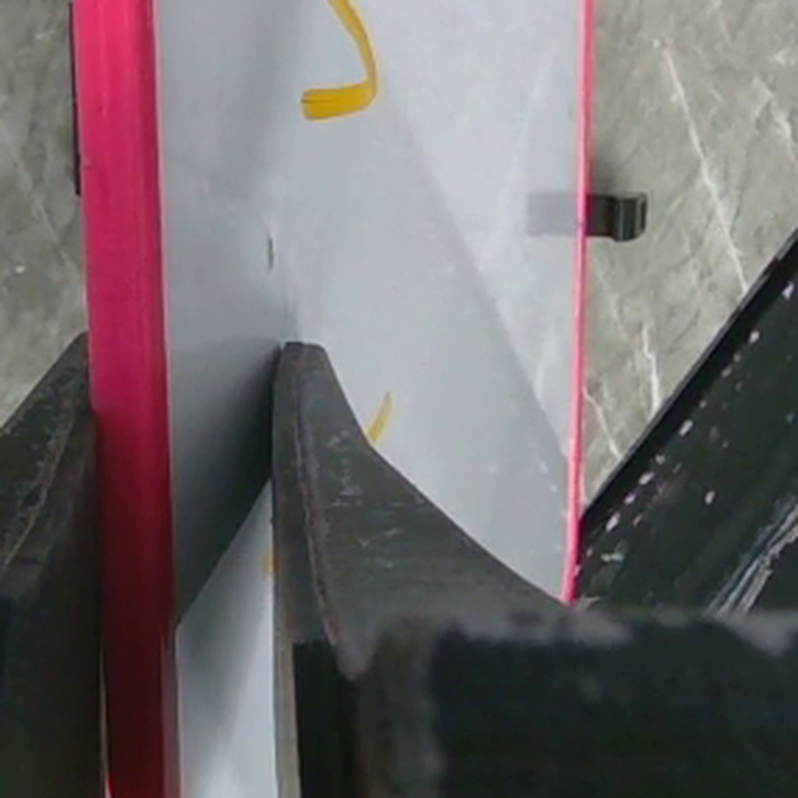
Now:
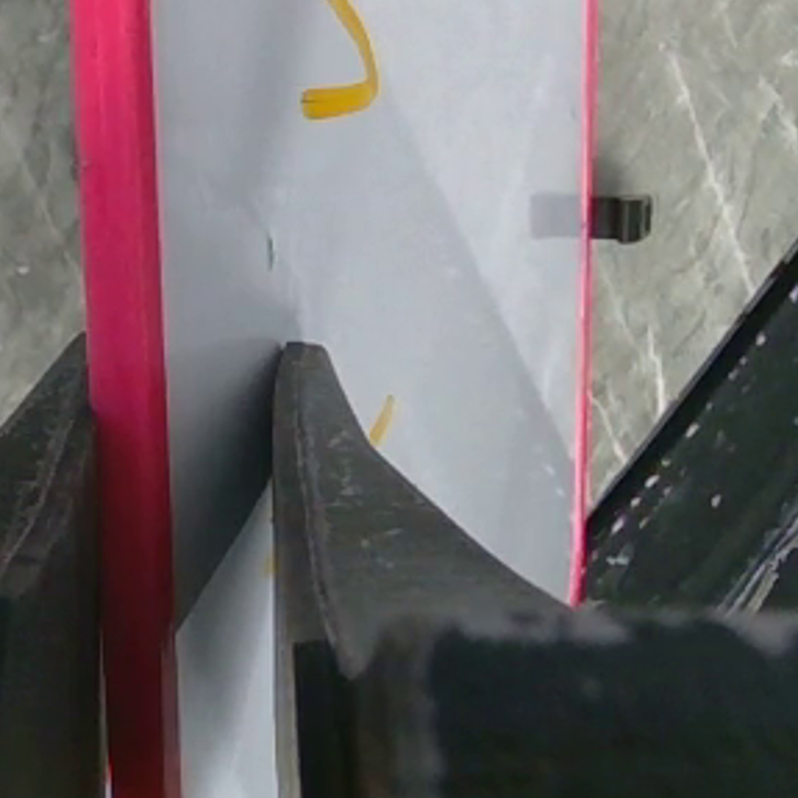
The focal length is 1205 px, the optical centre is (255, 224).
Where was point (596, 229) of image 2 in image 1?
[592, 227]
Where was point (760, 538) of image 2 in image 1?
[753, 534]
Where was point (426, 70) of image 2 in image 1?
[432, 70]
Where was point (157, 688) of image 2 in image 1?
on the gripper
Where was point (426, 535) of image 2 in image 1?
on the gripper
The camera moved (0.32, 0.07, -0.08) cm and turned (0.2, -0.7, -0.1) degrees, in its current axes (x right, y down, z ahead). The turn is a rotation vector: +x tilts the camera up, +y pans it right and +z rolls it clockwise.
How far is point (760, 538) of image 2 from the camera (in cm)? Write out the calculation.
In image 1: (753, 534)
Lens distortion: small
Corrected for the turn = (753, 534) rotated by (-0.2, 0.7, 0.1) degrees = (770, 541)
Shift in x = 770 - 760 = 10 px
Pixels from centre = 770 - 255 = 515 px
Depth = (focal length × move right - pixels from centre × move ahead) / shift = (1205 × 0.32 - 515 × (-0.08)) / 10 = (385.6 - (-41.2)) / 10 = 426.8 / 10 = 42.7 cm
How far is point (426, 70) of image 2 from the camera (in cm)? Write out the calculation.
In image 1: (432, 70)
Lens distortion: small
Corrected for the turn = (432, 70) rotated by (-0.2, 0.7, 0.1) degrees = (447, 74)
Shift in x = 447 - 426 = 21 px
Pixels from centre = 447 - 255 = 192 px
Depth = (focal length × move right - pixels from centre × move ahead) / shift = (1205 × 0.32 - 192 × (-0.08)) / 21 = (385.6 - (-15.36)) / 21 = 400.96 / 21 = 19.1 cm
